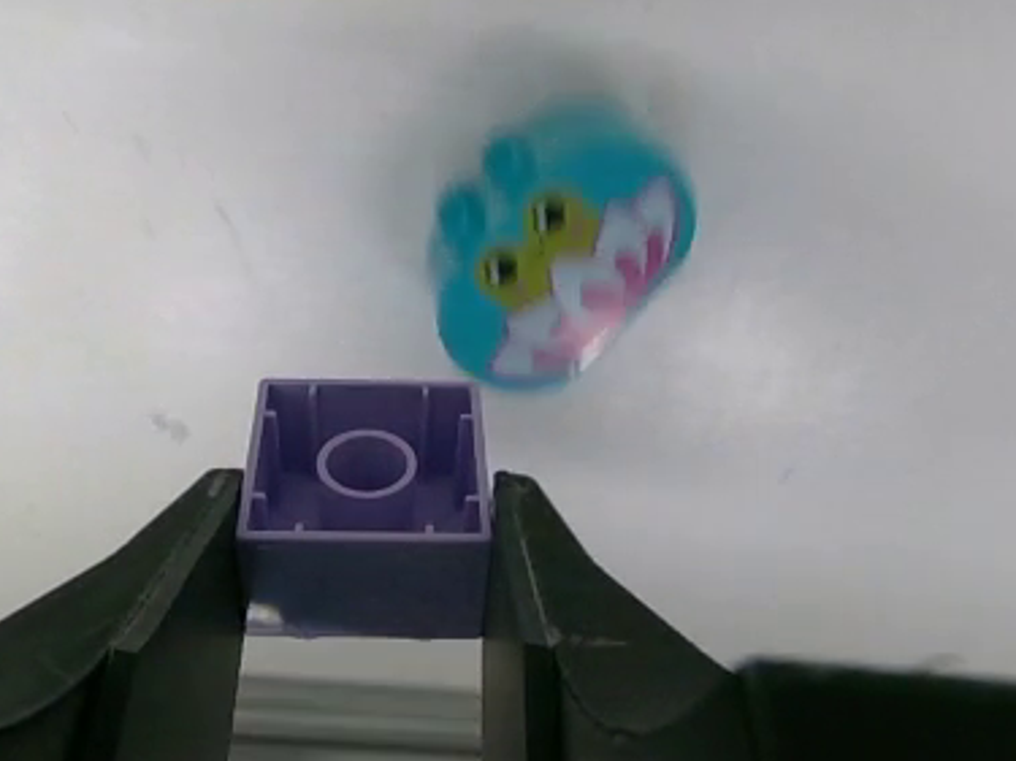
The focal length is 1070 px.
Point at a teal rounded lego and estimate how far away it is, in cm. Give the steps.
Location: (554, 247)
Opposite edges: (449, 357), (646, 133)
Apparent size = sqrt((646 - 449)**2 + (357 - 133)**2) = 298 px
Physical size ~ 6.2 cm
Distance from the camera = focal length * physical size / apparent size = 1070 * 6.2 / 298 = 22.3 cm
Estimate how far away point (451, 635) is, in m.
0.144
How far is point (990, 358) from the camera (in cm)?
27.5
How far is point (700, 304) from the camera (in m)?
0.264
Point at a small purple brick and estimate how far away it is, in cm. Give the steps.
Location: (367, 480)
Opposite edges: (362, 634), (367, 382)
Apparent size = sqrt((367 - 362)**2 + (634 - 382)**2) = 252 px
Physical size ~ 3.5 cm
Distance from the camera = focal length * physical size / apparent size = 1070 * 3.5 / 252 = 14.9 cm
